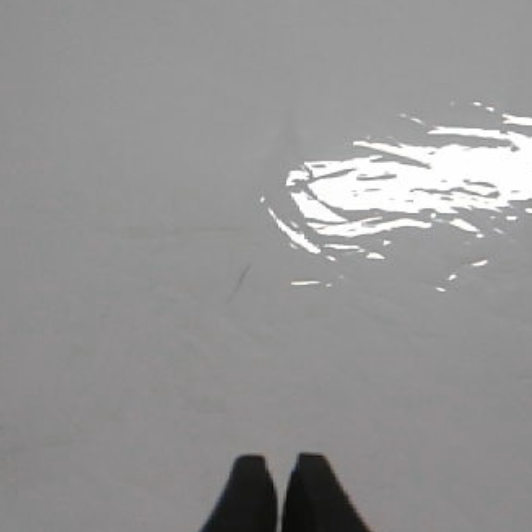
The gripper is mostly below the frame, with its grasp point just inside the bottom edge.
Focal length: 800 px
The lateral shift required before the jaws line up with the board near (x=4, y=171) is 10 cm left.
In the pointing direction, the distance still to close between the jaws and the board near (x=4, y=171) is 21 cm.
